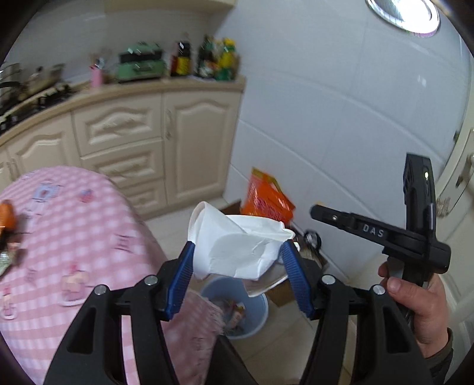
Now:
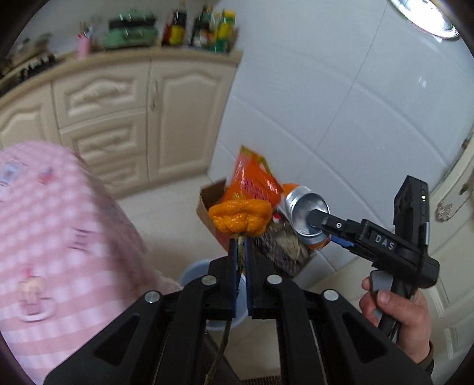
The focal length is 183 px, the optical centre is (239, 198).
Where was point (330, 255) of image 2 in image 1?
[342, 264]
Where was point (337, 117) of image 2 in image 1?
[336, 133]
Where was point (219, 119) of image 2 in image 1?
[231, 144]
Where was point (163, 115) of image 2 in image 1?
[178, 143]
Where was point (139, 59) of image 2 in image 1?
[152, 92]
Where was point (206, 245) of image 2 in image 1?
hidden
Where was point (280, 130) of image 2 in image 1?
[287, 151]
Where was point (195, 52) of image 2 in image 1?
[202, 82]
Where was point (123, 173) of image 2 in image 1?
[143, 198]
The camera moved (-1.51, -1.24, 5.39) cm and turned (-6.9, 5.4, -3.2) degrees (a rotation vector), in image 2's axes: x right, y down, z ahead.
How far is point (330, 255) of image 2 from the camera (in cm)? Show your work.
Match in image 1: (342, 264)
Lens distortion: too large to triangulate
Depth ≈ 66.8 cm
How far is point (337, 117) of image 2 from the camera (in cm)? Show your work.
Match in image 1: (336, 133)
Lens distortion: too large to triangulate
Depth ≈ 48.1 cm
